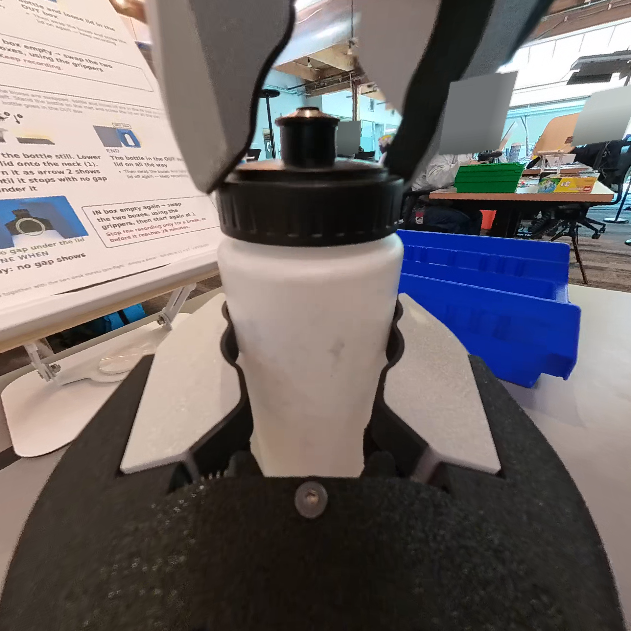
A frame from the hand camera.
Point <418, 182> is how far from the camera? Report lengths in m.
Around 1.798 m.
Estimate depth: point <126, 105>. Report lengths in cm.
Around 27.5 cm.
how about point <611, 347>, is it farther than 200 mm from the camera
Yes.
